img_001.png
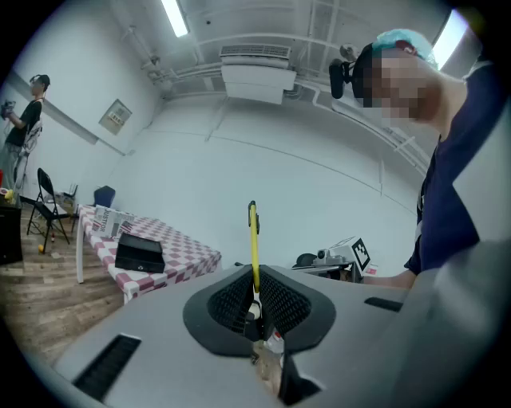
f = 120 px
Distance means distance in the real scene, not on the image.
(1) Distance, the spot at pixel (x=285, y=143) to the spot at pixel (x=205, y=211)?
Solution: About 1.29 m.
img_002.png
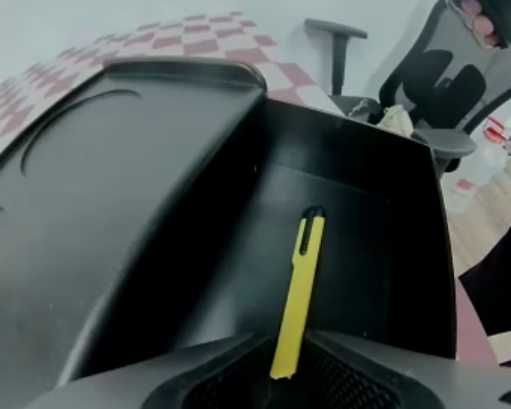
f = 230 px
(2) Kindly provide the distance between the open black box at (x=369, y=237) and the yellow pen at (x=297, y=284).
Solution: About 0.06 m.
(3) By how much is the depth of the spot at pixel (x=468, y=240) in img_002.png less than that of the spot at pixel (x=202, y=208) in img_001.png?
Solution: 0.56 m.
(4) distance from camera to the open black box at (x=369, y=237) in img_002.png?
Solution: About 0.14 m.
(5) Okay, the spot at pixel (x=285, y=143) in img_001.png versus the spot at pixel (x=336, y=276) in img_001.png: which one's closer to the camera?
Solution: The spot at pixel (x=336, y=276) in img_001.png.
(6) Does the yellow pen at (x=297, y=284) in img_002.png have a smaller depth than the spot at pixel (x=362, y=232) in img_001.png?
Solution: Yes.
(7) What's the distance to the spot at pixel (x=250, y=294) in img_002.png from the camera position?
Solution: About 0.12 m.
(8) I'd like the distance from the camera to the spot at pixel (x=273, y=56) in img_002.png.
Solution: About 0.34 m.
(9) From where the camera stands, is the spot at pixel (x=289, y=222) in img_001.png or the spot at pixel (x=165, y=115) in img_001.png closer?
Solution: The spot at pixel (x=289, y=222) in img_001.png.
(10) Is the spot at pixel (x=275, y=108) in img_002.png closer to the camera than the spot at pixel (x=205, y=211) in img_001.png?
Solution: Yes.
